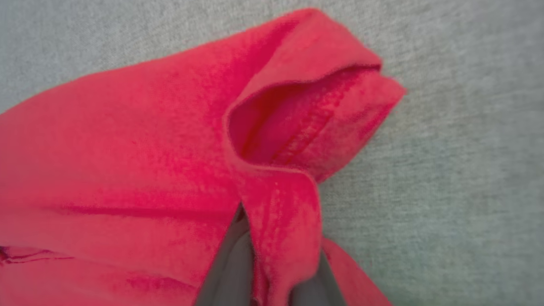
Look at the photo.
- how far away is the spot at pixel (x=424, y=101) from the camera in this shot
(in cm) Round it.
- 8 cm
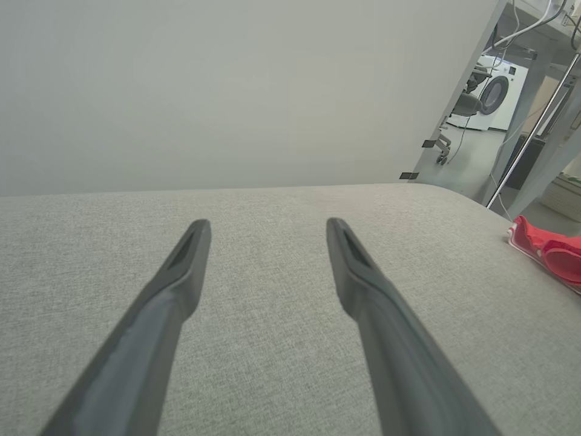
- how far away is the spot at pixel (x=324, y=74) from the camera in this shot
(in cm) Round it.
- 55 cm
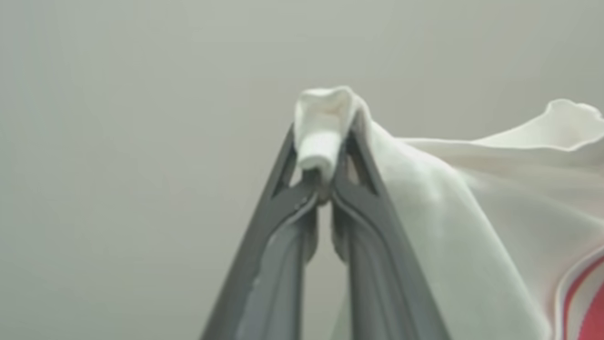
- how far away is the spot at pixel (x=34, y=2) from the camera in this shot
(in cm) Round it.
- 54 cm
